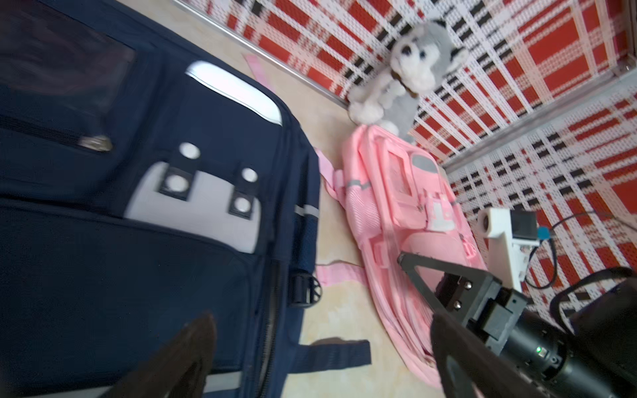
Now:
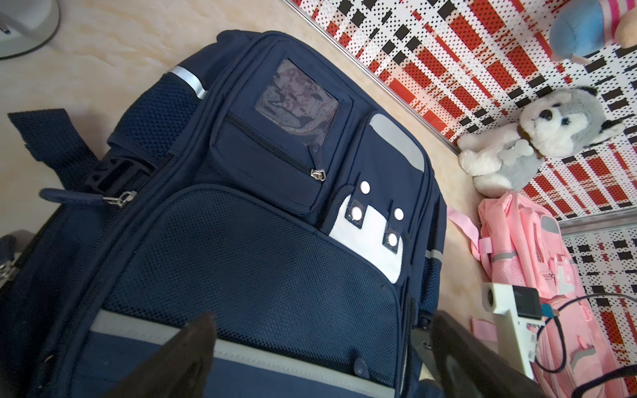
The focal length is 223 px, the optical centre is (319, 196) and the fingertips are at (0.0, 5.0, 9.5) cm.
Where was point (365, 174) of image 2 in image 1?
[190, 135]
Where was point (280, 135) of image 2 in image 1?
[11, 98]
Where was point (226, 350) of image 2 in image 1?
out of view
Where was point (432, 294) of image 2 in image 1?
[308, 250]
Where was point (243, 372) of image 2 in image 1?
out of view
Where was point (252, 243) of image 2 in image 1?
out of view
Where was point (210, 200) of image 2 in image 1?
out of view
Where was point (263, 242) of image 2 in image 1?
out of view
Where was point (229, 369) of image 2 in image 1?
out of view
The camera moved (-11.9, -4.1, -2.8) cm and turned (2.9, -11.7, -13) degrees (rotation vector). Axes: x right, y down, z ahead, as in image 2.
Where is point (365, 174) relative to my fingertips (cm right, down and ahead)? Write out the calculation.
Match in image 1: (190, 135)
Lens distortion: small
Corrected for the turn = (190, 135) rotated by (-2.9, 11.7, 13) degrees = (260, 131)
Parallax in x = 260 - 365 = -105 px
Pixels from centre = 260 - 319 = -59 px
Depth = (focal length * move right - pixels from centre * move ahead) / parallax = (223 * (-11.9) - (-59) * (-2.8)) / (-105) = (-2653.7 - 165.2) / (-105) = -2818.9 / (-105) = 26.8 cm
Right of the camera ≈ 5.6 cm
Down from the camera ≈ -2.5 cm
Offset = (right, down, depth) - fingertips = (5.6, -2.5, 26.8) - (0.0, 5.0, 9.5) = (5.6, -7.5, 17.3) cm
Would closing now pinch that exact spot? no
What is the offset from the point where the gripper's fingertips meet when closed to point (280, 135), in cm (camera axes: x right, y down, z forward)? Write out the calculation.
Match in image 1: (11, 98)
Lens distortion: small
Corrected for the turn = (11, 98) rotated by (-2.9, 11.7, 13) degrees = (140, 81)
Parallax in x = 140 - 280 = -140 px
Pixels from centre = 140 - 319 = -179 px
Depth = (focal length * move right - pixels from centre * move ahead) / parallax = (223 * (-11.9) - (-179) * (-2.8)) / (-140) = (-2653.7 - 501.2) / (-140) = -3154.9 / (-140) = 22.5 cm
Right of the camera ≈ -4.0 cm
Down from the camera ≈ -5.7 cm
Offset = (right, down, depth) - fingertips = (-4.0, -5.7, 22.5) - (0.0, 5.0, 9.5) = (-4.0, -10.7, 13.0) cm
Would closing now pinch that exact spot? no
